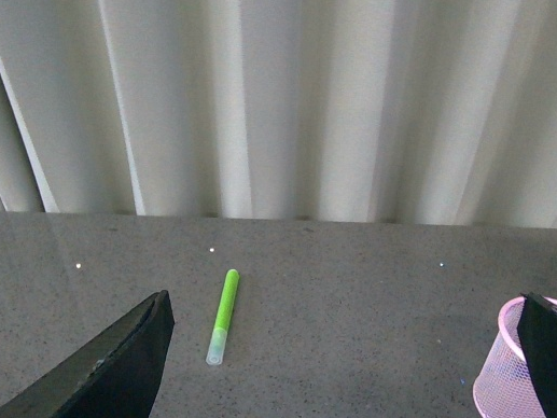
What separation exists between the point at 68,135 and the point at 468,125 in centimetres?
54.2

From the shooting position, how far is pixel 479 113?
1.792 ft

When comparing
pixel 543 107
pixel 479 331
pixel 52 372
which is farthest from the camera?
pixel 543 107

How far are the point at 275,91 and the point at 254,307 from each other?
271 millimetres

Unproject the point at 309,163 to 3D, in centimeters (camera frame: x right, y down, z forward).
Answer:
(4.7, -6.7, 63.7)

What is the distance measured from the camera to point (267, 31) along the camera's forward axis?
1.671 ft

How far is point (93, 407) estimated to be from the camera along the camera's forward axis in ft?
0.23

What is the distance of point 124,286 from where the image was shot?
522 millimetres

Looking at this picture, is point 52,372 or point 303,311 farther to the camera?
point 303,311

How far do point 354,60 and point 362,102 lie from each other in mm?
53

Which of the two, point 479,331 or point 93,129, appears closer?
point 479,331

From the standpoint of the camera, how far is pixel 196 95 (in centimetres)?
58.9

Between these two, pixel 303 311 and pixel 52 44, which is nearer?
pixel 303 311

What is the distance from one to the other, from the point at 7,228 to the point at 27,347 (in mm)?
248

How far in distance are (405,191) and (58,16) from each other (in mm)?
526

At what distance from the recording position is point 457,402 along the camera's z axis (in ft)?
1.27

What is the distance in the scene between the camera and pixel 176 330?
461 mm

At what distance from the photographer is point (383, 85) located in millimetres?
534

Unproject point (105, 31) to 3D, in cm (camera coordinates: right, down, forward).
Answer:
(-19.9, -20.4, 50.9)

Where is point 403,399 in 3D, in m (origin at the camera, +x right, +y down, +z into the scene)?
(0.117, 0.178, 0.391)

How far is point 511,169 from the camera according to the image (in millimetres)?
633

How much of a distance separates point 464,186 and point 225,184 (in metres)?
0.35

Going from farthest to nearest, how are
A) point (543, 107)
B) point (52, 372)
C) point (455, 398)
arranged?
point (543, 107) > point (455, 398) > point (52, 372)
